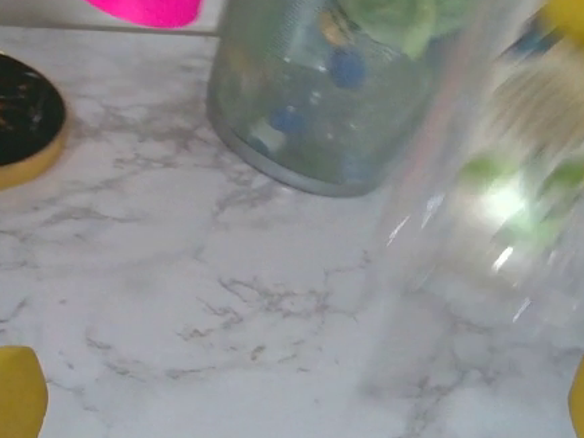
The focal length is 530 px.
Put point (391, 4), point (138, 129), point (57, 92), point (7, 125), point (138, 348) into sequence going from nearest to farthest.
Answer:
point (138, 348) → point (391, 4) → point (7, 125) → point (57, 92) → point (138, 129)

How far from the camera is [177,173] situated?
44.6cm

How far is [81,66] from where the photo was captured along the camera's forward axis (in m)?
0.497

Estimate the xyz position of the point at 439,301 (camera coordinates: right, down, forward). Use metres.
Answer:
(0.130, 0.073, 0.462)

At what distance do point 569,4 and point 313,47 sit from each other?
29.2 centimetres

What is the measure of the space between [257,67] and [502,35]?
1.071 feet

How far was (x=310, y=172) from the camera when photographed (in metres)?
0.480

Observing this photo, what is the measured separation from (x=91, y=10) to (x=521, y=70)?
0.527 m

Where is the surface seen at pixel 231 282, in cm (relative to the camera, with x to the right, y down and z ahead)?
(-4.4, 4.7, 38.7)

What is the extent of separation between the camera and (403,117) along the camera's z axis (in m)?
0.448

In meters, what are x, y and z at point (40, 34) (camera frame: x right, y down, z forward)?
(-0.243, -0.179, 0.508)

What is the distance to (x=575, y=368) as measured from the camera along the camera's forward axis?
0.470 m

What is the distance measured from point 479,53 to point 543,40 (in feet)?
0.050

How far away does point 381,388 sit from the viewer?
0.373m

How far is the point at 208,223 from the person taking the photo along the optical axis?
419mm

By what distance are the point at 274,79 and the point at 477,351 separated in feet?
0.924

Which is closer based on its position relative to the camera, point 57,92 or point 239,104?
point 57,92

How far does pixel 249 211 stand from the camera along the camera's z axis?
0.448m

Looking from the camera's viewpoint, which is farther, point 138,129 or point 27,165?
point 138,129

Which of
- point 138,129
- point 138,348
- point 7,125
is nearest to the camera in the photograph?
point 138,348

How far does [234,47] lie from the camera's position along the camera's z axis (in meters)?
0.464

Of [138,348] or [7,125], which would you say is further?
[7,125]

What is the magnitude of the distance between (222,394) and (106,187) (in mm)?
184
